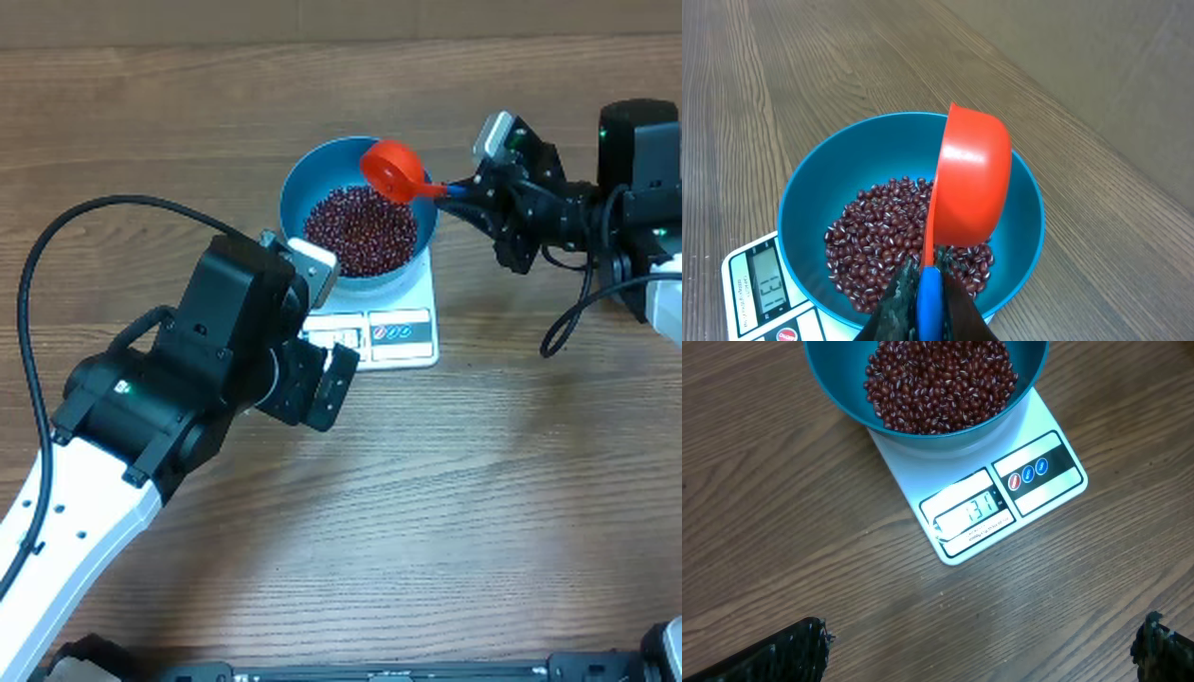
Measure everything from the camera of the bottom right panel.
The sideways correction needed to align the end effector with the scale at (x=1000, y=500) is 0.013 meters to the right.
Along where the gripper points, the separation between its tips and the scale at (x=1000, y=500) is 0.197 meters.
